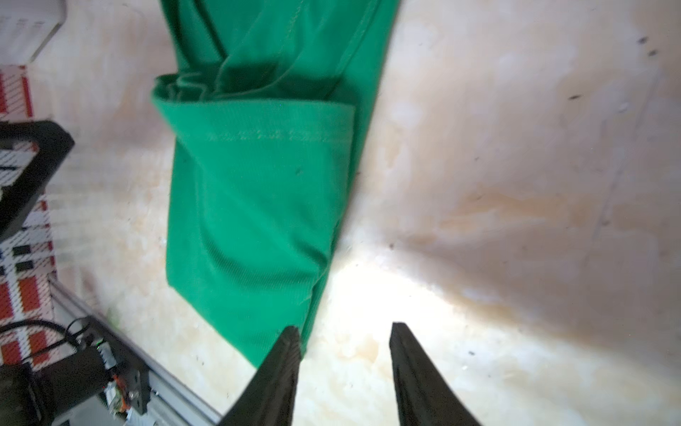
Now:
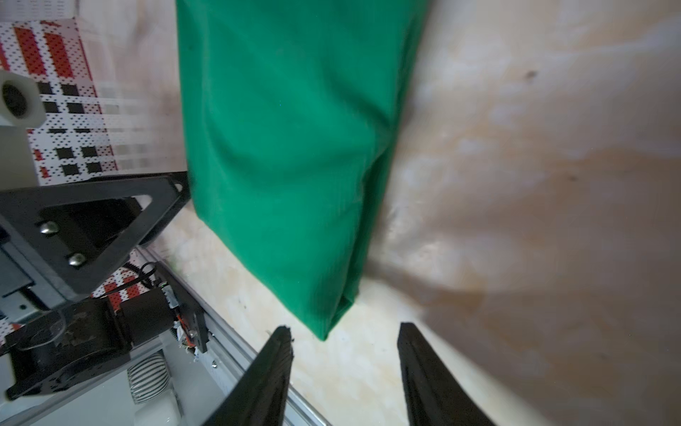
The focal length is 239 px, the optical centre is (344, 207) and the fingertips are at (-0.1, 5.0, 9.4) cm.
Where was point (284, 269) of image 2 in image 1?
[255, 338]
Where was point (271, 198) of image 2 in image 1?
[250, 291]
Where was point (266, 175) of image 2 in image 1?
[248, 276]
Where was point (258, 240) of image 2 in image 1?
[236, 317]
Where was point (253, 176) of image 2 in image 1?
[237, 275]
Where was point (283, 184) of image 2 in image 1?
[260, 283]
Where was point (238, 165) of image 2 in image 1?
[225, 265]
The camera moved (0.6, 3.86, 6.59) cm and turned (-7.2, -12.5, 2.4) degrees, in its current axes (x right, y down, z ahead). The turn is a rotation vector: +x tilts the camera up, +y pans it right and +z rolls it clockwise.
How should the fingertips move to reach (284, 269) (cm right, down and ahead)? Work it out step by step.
Match in image 1: (255, 338)
Lens distortion: small, but non-square pixels can throw off triangulation
Depth by eye ≈ 11.3 cm
Right of the camera ≈ -2.8 cm
Down from the camera ≈ 2.7 cm
Offset = (right, down, depth) − fingertips = (-2.8, 2.7, 11.3) − (-0.1, 5.0, 9.4) = (-2.7, -2.3, 1.9) cm
Would closing now pinch that exact spot? no
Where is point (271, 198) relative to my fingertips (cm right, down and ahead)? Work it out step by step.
Match in image 1: (250, 291)
Lens distortion: small, but non-square pixels can throw off triangulation
Depth by eye ≈ 10.7 cm
Right of the camera = (x − centre x) × depth / focal length = (271 − 344) × 10.7 / 239 = -3.3 cm
Down from the camera = (y − centre y) × depth / focal length = (198 − 207) × 10.7 / 239 = -0.4 cm
Offset = (right, down, depth) − fingertips = (-3.3, -0.4, 10.7) − (-0.1, 5.0, 9.4) = (-3.2, -5.4, 1.3) cm
Would closing now pinch that exact spot? no
